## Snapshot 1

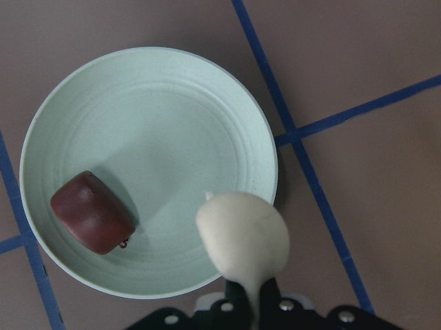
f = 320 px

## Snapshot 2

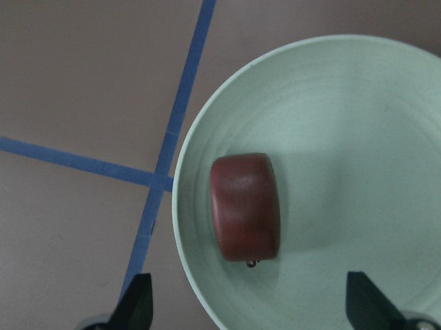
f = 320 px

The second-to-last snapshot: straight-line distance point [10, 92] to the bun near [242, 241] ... 0.253 m
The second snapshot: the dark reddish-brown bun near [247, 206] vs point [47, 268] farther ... point [47, 268]
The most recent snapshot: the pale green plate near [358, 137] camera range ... 0.203 m
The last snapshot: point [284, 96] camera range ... 0.209 m
